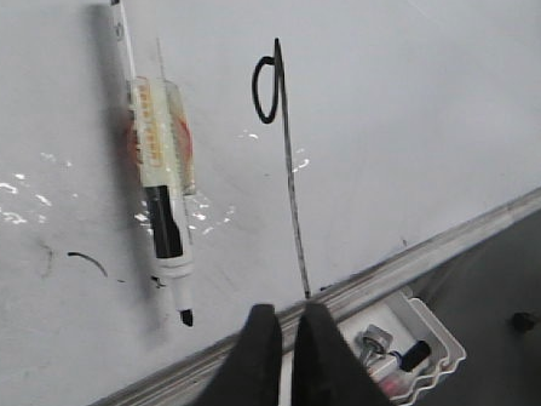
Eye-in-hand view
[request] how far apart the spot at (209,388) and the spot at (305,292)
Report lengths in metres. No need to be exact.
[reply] About 0.24m.
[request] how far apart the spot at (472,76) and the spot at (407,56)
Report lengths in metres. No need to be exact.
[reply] About 0.09m.
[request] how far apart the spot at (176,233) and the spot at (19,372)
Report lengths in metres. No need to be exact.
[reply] About 0.07m.
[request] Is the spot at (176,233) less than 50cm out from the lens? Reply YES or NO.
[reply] YES.
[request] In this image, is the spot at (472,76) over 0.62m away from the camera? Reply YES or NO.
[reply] NO.
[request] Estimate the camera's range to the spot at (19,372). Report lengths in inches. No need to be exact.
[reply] About 9in.
